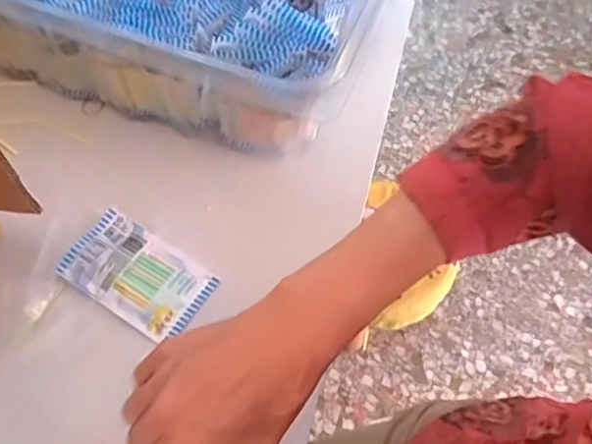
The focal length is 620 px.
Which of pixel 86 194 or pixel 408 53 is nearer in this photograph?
pixel 86 194

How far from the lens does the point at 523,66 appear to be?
158.4 centimetres

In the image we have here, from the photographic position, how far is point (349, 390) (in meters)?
1.08

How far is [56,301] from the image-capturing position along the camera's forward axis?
438 mm

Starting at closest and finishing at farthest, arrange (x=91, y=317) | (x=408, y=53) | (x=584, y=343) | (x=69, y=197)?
(x=91, y=317) < (x=69, y=197) < (x=584, y=343) < (x=408, y=53)

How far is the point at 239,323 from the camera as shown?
32.9 centimetres

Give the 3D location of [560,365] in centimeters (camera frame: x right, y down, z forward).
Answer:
(47.9, 26.1, 112.4)

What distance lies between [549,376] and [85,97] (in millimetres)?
943

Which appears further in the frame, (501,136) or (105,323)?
(105,323)

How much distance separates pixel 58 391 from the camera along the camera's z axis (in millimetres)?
412

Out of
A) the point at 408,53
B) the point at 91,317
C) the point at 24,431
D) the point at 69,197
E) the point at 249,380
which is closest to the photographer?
the point at 249,380

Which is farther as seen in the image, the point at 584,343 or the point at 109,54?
the point at 584,343

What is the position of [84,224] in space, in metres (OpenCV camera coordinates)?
(-0.164, 0.002, 0.479)

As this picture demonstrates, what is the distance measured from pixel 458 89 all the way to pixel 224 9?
3.660ft

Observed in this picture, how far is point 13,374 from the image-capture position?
0.41 meters

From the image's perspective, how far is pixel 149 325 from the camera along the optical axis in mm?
442

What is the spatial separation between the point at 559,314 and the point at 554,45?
2.685 ft

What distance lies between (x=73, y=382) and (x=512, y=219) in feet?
0.99

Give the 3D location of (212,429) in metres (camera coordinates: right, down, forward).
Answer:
(-0.042, 0.105, 0.312)

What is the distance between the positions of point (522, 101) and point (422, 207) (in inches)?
3.24

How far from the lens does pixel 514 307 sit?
3.851 feet

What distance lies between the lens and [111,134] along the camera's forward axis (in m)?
0.53

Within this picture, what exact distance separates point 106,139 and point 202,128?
0.08m
